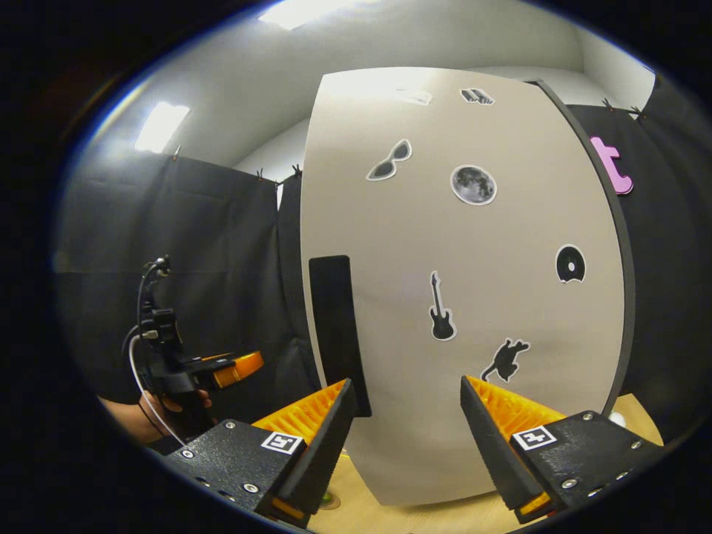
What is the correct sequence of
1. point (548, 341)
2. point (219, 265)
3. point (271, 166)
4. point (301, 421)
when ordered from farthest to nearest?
point (271, 166) → point (219, 265) → point (548, 341) → point (301, 421)

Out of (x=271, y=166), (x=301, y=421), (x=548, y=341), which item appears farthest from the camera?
(x=271, y=166)

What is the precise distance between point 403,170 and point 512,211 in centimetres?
9.4

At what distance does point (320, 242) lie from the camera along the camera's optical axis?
0.182 metres

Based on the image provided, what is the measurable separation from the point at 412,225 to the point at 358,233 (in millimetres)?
41

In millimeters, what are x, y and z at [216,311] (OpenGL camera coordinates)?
(-560, -190, -810)

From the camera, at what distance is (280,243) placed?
92.8 centimetres

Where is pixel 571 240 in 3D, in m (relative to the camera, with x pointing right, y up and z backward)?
(0.165, 0.026, -0.127)

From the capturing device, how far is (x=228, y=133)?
180.3 centimetres

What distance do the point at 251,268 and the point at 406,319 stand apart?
0.822 meters

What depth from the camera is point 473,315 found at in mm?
146

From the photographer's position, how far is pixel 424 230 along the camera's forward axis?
164mm

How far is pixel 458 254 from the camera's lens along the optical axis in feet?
0.507

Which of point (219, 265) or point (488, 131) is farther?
point (219, 265)

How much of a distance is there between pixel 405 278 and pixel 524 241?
96 mm

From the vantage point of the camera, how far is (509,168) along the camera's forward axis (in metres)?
0.149

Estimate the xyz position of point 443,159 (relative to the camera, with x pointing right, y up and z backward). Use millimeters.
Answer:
(68, 102, -167)

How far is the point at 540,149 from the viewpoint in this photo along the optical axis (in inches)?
5.52

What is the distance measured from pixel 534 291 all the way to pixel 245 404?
40.70 inches

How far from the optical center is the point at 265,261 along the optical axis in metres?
0.877

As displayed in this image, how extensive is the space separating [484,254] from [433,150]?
10.8 centimetres

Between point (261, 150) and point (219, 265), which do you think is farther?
point (261, 150)
